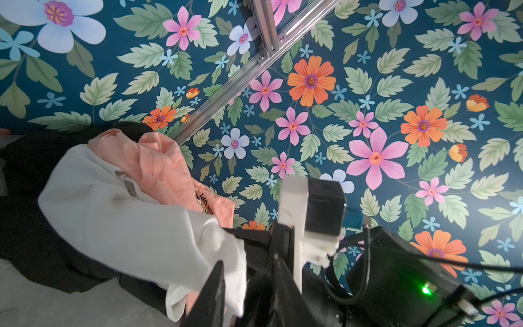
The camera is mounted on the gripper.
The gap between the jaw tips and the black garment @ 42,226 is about 0.25 m.
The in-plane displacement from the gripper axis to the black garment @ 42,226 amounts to 0.22 m left and 0.05 m down.
